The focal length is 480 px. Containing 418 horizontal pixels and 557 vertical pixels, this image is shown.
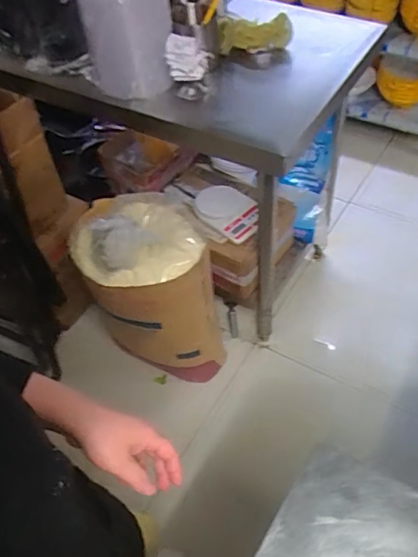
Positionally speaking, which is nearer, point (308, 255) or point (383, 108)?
point (308, 255)

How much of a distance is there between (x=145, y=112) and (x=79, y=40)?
19.3 cm

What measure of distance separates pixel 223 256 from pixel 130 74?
1.685 ft

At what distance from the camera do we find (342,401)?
1.46 metres

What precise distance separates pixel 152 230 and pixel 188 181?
1.320 ft

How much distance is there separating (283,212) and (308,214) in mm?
146

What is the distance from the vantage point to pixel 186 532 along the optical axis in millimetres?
1197

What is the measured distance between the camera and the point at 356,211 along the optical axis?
1.99 m

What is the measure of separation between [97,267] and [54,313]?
0.26 meters

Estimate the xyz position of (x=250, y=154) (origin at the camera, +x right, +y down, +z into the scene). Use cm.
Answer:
(8.8, -24.4, 100.9)

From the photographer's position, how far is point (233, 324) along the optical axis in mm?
1596

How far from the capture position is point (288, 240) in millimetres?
1498

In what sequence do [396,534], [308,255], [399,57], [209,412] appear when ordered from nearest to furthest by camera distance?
[396,534] < [209,412] < [308,255] < [399,57]

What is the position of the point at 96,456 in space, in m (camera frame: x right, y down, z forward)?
(-0.108, 0.174, 0.455)

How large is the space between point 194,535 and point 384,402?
27.54 inches

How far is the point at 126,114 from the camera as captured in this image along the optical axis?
1.15 m

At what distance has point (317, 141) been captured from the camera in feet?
4.74

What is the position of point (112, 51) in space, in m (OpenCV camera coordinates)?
(-0.196, -0.463, 1.098)

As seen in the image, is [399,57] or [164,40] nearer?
[164,40]

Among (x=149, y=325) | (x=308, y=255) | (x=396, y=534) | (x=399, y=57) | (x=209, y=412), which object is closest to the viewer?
(x=396, y=534)

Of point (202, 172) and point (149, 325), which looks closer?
point (149, 325)

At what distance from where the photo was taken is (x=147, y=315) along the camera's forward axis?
1.25 metres

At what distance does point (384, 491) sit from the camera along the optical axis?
524mm
